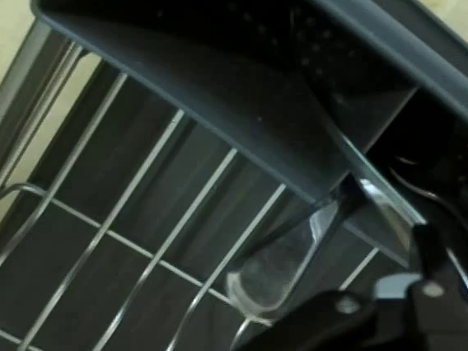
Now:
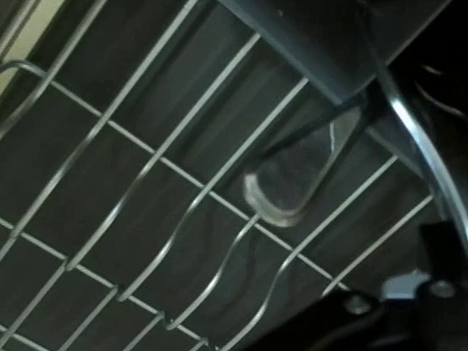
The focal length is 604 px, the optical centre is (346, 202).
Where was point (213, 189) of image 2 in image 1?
[212, 286]
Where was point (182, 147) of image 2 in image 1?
[179, 249]
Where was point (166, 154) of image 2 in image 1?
[164, 257]
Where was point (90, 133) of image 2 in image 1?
[90, 244]
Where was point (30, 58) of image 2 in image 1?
[31, 180]
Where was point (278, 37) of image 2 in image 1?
[252, 149]
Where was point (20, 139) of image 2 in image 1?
[24, 256]
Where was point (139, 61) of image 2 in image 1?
[134, 172]
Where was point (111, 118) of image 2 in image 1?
[110, 228]
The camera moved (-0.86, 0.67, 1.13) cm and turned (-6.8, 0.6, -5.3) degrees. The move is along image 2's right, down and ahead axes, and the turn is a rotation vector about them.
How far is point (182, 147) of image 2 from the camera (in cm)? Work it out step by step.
Same point in image 1: (179, 249)
Lens distortion: small
Corrected for the turn = (179, 249) rotated by (6.8, -0.6, 5.3) degrees = (172, 161)
Parallax in y = 161 - 147 = 14 px
Pixels from centre = 161 - 202 = -41 px
Depth = (focal length × move down - pixels from centre × move ahead) / parallax = (604 × 0.67 - (-41) × 1.13) / 14 = (404.68 - (-46.33)) / 14 = 451.01 / 14 = 32.2 cm
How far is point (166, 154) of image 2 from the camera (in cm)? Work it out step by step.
Same point in image 1: (164, 257)
Lens distortion: small
Corrected for the turn = (164, 257) rotated by (6.8, -0.6, 5.3) degrees = (156, 168)
Parallax in y = 168 - 154 = 14 px
Pixels from centre = 168 - 202 = -34 px
Depth = (focal length × move down - pixels from centre × move ahead) / parallax = (604 × 0.67 - (-34) × 1.13) / 14 = (404.68 - (-38.42)) / 14 = 443.1 / 14 = 31.7 cm
